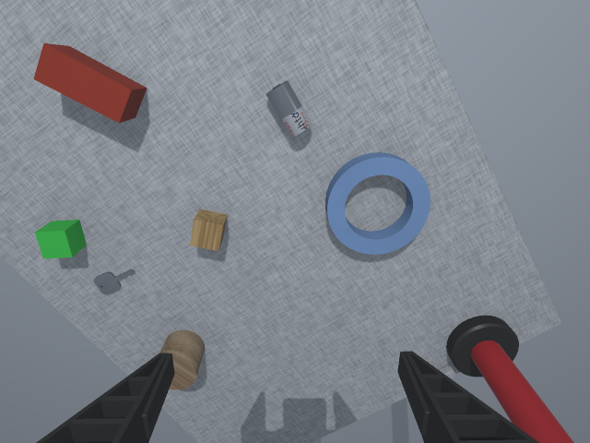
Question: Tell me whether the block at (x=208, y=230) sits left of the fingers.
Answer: Yes

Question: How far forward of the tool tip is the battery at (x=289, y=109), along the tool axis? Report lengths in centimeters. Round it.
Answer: 28

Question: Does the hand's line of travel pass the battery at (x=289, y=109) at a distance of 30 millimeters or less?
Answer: No

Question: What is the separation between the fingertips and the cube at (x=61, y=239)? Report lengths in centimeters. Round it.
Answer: 38

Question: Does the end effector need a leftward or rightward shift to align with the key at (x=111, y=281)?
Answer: left

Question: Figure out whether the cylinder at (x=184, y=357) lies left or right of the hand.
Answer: left

